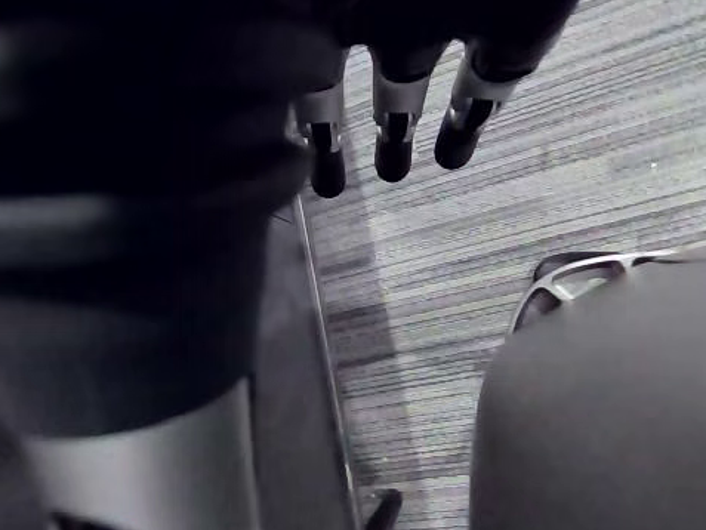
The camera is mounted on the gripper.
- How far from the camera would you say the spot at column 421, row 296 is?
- About 62.3 cm.
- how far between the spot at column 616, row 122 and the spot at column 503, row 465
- About 58.3 cm.
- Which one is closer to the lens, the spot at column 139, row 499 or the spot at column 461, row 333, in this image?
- The spot at column 139, row 499.
